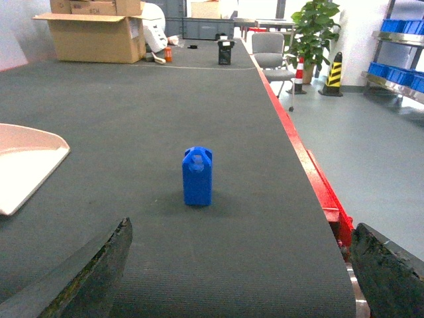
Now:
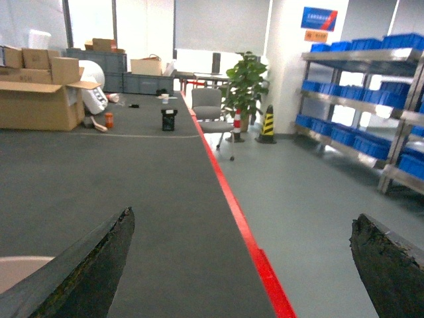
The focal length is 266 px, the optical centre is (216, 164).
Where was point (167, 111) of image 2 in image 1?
[224, 43]
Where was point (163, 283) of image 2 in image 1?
hidden
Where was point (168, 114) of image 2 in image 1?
[225, 46]
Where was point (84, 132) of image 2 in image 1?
[145, 64]
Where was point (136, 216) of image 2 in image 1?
[187, 119]
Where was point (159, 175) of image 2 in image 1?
[211, 94]
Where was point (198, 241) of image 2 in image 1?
[244, 139]
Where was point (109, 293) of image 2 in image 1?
on the gripper
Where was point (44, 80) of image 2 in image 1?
[110, 12]
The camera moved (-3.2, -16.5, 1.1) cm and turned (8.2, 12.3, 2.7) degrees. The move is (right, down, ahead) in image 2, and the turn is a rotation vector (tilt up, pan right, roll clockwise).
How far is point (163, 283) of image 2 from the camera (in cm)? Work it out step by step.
Same point in image 1: hidden, so can't triangulate
Estimated depth ~ 54.7 cm
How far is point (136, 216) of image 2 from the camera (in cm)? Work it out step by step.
Same point in image 1: (187, 119)
Lens distortion: small
With the camera's turn undone = (187, 119) rotated by (-8.2, -12.3, -2.7) degrees = (126, 159)
Shift in y = 159 - 216 = -57 px
Pixels from centre = 159 - 164 = -5 px
Depth = (focal length * move down - pixels from centre * move ahead) / shift = (266 * (-16.5) - (-5) * 1.1) / (-57) = (-4389 - (-5.5)) / (-57) = -4383.5 / (-57) = 76.9 cm
